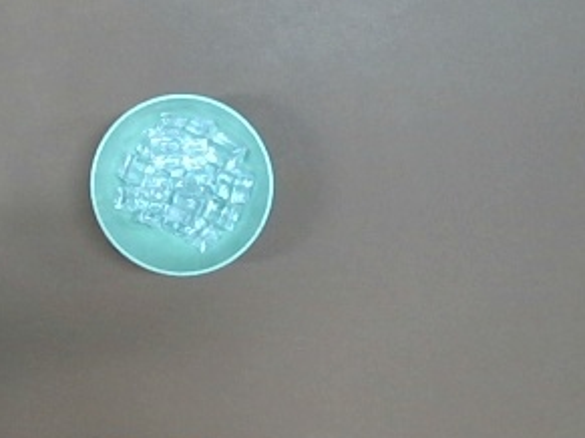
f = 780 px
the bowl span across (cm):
13
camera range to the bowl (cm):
60
